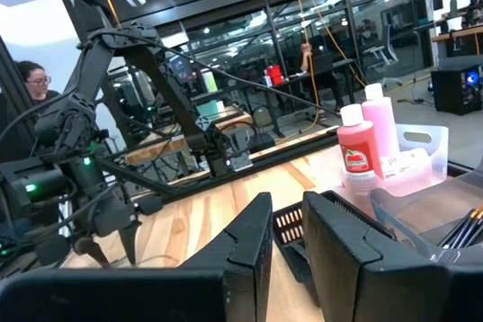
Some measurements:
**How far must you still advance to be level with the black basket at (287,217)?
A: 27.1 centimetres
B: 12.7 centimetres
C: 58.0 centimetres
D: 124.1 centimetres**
A

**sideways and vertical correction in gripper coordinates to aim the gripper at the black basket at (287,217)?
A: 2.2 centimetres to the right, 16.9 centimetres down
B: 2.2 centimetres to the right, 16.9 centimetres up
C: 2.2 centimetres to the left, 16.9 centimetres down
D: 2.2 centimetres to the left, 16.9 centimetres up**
A

